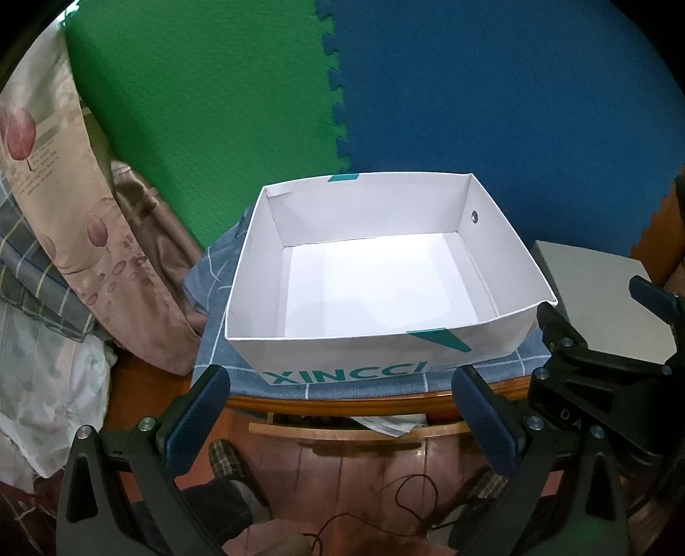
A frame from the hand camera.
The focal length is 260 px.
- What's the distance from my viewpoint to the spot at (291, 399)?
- about 0.266 m
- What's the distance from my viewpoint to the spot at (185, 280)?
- about 0.607 m
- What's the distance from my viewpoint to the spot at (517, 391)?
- about 0.249 m
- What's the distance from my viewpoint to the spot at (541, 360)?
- about 0.251 m
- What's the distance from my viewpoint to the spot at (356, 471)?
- about 0.589 m
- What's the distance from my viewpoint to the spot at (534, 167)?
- about 0.408 m
